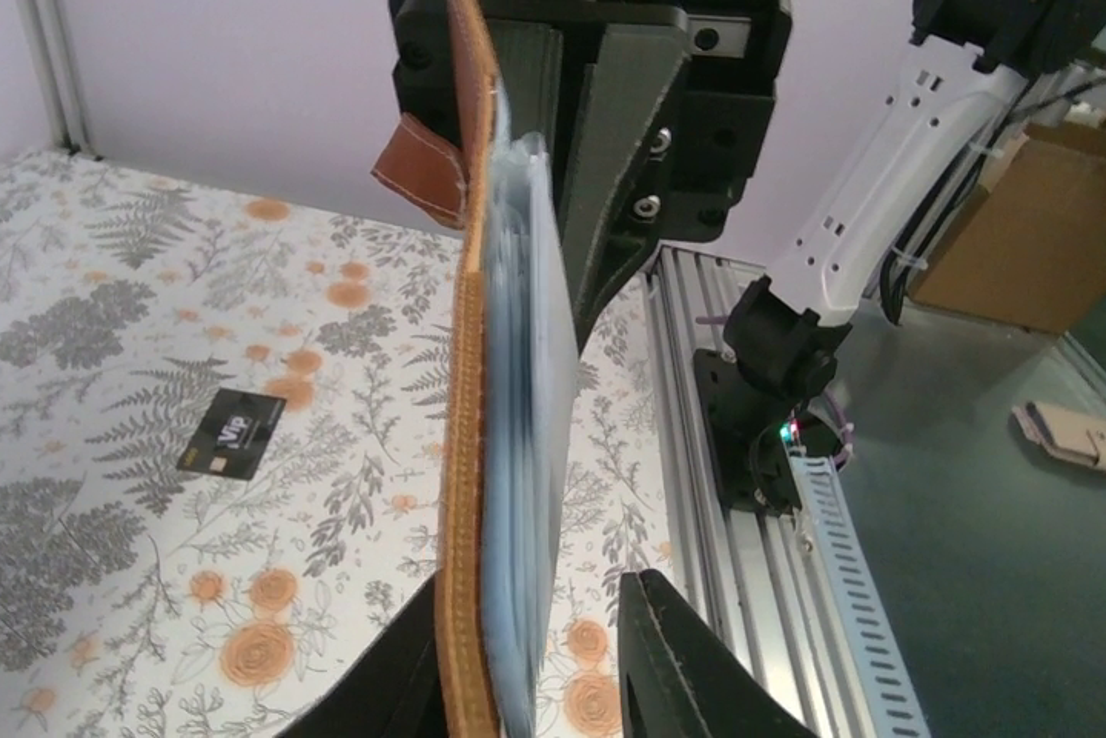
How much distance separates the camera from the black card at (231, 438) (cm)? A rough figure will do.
49 centimeters.
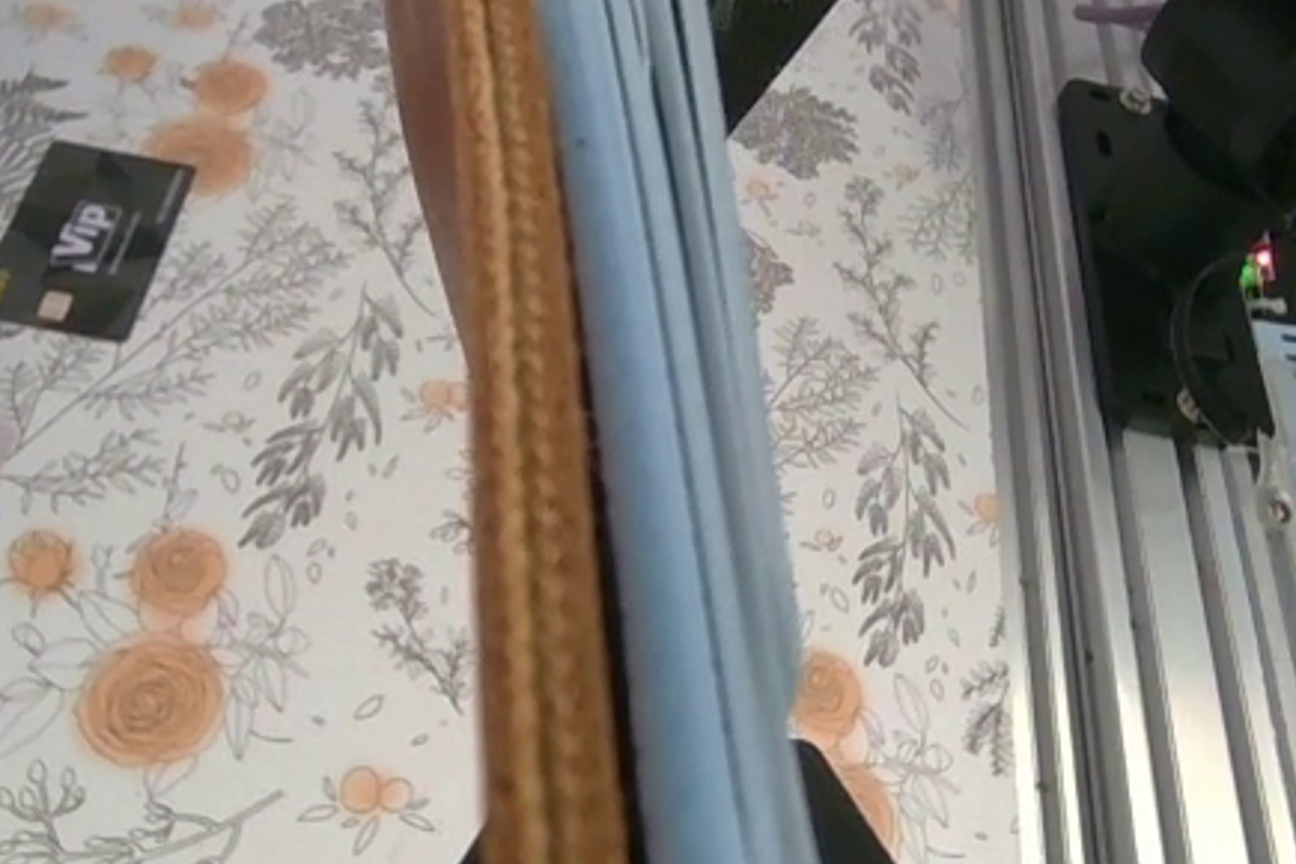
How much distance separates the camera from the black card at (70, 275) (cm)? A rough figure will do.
44 centimeters.
